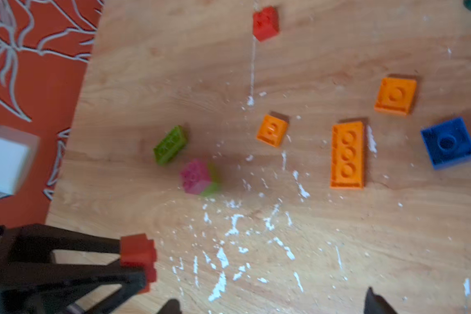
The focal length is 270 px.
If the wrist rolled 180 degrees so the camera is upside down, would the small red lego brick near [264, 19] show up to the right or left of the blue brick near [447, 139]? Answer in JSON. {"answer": "right"}
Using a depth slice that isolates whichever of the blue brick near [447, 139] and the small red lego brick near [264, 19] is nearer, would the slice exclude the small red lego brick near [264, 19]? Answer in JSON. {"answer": "yes"}
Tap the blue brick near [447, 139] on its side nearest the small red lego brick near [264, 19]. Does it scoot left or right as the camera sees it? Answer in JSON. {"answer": "right"}
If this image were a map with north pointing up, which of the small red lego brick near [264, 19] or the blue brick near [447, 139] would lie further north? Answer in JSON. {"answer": "the small red lego brick"}
